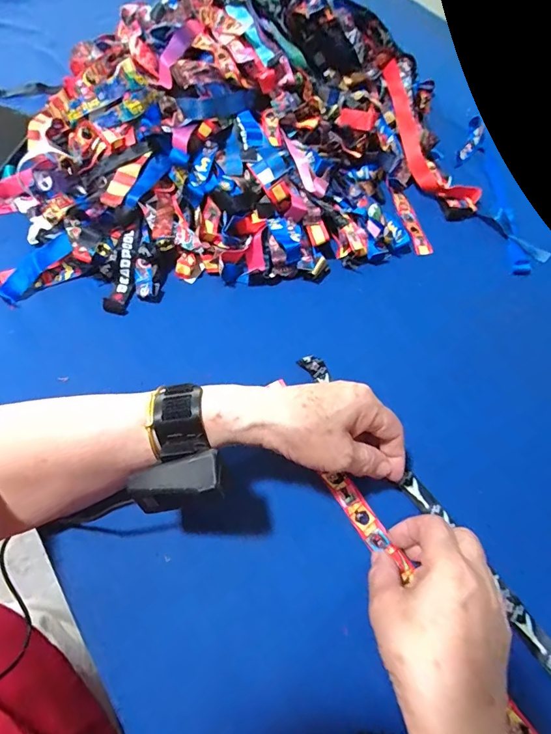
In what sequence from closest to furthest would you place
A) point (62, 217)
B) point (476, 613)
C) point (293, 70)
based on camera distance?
point (476, 613) → point (62, 217) → point (293, 70)

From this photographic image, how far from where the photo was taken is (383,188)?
56.3cm

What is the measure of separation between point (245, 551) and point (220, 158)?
1.356 ft

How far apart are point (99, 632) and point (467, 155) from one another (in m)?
0.742

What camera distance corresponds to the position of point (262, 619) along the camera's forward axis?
1.081 ft

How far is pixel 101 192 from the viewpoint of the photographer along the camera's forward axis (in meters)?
0.469

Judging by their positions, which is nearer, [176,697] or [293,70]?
[176,697]

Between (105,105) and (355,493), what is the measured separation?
507 millimetres

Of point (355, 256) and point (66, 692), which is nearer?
point (66, 692)

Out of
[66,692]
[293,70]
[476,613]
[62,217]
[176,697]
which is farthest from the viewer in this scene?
[293,70]

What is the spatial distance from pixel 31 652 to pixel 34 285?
1.137ft

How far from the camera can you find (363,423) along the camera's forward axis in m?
0.313

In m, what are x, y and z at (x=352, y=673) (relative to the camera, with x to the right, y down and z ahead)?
(0.056, 0.222, 0.302)

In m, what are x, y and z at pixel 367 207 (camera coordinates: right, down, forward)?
(0.116, -0.200, 0.526)

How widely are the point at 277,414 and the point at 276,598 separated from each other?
0.159 meters

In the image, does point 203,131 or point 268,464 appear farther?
point 203,131

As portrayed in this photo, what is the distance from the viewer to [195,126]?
46.3 centimetres

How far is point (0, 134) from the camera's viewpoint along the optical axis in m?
0.535

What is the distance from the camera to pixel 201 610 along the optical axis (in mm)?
330

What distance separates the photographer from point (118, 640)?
1.043 feet

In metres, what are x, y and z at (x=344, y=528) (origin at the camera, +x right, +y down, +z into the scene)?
(0.060, 0.139, 0.359)

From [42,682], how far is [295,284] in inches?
17.06

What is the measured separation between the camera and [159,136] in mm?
466
